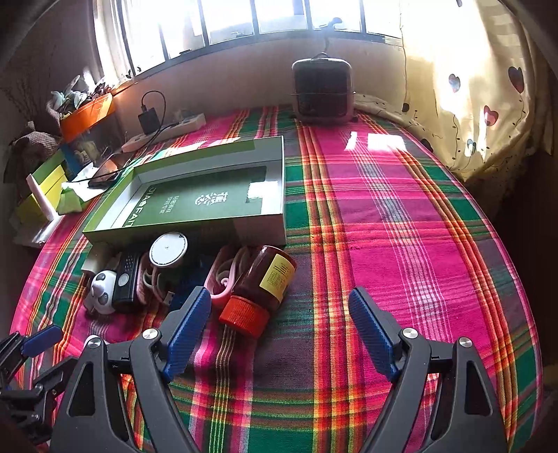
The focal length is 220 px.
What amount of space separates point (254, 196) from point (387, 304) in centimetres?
17.0

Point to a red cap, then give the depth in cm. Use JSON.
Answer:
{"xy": [244, 316], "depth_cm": 11.4}

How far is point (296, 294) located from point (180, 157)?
250 mm

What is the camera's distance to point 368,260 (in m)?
0.159

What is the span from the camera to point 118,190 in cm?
24.8

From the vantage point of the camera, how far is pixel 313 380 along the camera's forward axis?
10.6 cm

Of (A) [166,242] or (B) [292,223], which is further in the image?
(B) [292,223]

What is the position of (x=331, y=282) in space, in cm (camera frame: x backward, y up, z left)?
(-15.1, -3.6, -4.0)

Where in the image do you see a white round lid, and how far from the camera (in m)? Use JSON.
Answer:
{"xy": [168, 249], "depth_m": 0.151}

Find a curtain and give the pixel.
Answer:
[488, 87]

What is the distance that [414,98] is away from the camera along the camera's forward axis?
390 millimetres

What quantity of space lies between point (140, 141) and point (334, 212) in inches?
21.65

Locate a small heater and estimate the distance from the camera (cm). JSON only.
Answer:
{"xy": [322, 91], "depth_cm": 32.2}

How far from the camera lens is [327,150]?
0.291 metres

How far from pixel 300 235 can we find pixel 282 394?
0.128 meters

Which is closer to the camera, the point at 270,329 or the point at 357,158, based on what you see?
the point at 270,329

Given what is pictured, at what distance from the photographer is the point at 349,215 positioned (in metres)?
0.194

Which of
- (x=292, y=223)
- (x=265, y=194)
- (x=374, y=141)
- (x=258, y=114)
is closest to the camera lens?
(x=292, y=223)

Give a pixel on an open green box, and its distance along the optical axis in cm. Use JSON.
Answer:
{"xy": [209, 201], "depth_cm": 23.4}

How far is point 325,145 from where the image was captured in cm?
30.5

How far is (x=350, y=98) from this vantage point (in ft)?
1.051

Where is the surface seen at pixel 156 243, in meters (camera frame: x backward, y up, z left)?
(-0.156, -0.008, 0.099)
